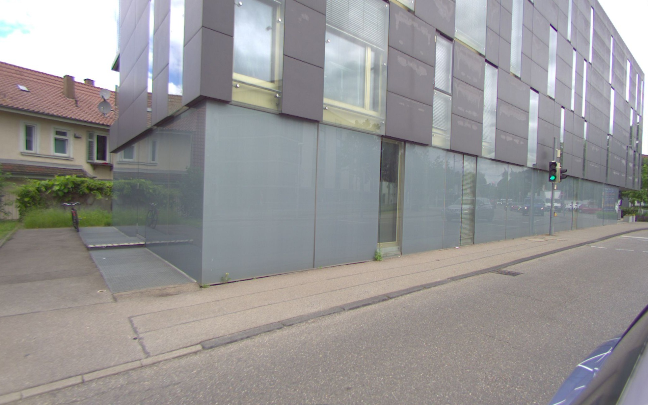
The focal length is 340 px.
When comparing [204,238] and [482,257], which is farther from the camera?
[482,257]

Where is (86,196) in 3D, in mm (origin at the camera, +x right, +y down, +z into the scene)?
(-10968, -111, 15793)

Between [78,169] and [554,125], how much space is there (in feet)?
83.1

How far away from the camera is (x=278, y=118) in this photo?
21.2 feet

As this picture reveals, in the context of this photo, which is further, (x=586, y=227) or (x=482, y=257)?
(x=586, y=227)

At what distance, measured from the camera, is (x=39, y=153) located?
18198 mm

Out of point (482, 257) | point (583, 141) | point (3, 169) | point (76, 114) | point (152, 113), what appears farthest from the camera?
point (76, 114)

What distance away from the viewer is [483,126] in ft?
36.6

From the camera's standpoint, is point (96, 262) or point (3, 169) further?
point (3, 169)

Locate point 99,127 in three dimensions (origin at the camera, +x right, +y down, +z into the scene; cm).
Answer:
(-1359, -423, 2070)

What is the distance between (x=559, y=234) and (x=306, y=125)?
13.6 m

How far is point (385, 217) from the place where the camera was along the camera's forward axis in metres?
8.63

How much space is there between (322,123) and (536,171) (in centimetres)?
1225

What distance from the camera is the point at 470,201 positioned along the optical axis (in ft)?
37.1

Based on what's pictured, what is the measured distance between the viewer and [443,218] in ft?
33.4

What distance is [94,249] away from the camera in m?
8.12

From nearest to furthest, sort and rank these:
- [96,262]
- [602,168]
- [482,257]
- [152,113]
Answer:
[96,262]
[152,113]
[482,257]
[602,168]

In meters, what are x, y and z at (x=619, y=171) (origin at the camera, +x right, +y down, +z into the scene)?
(21.39, -1.86, 23.87)

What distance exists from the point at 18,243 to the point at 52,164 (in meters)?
12.7

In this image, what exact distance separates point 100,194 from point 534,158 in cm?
1939

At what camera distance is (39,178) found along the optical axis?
1823 cm

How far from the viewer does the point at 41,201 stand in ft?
48.2

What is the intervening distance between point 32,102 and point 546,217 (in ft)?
88.3
